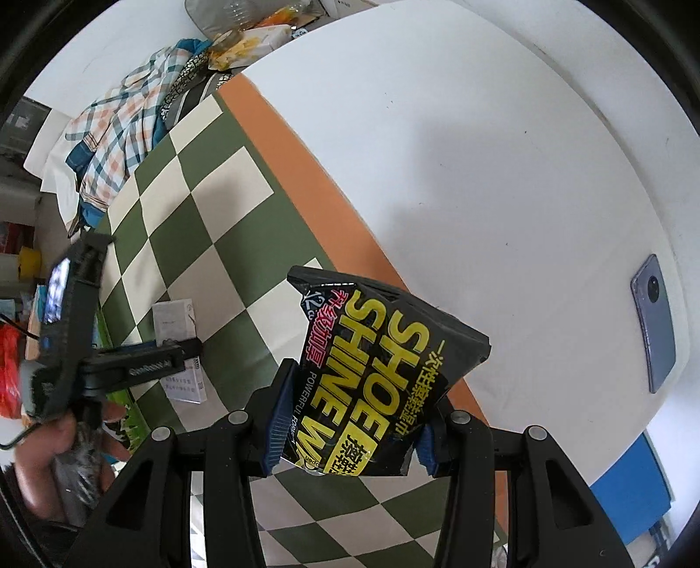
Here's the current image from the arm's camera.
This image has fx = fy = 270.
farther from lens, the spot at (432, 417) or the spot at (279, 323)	The spot at (279, 323).
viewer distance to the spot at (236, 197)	233 millimetres.
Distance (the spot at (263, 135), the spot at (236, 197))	71 millimetres.
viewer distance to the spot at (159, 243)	249 millimetres.
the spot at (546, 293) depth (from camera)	189 millimetres.
